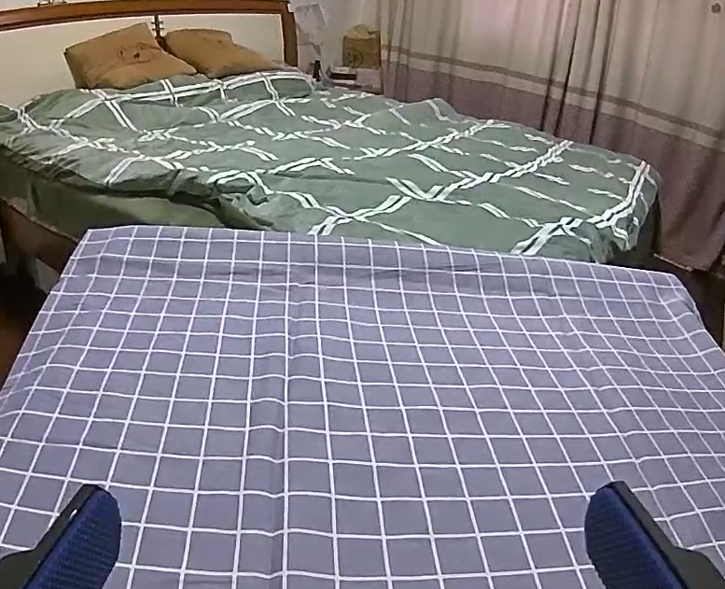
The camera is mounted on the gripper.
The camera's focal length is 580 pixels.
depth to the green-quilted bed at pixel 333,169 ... 1.46 m
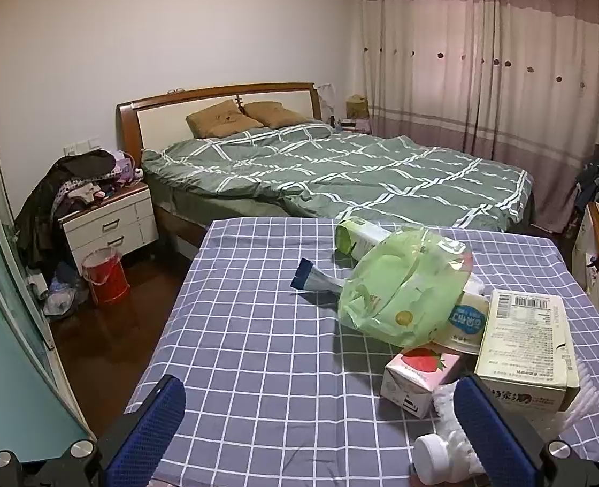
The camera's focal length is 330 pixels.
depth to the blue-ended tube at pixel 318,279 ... 0.41 m
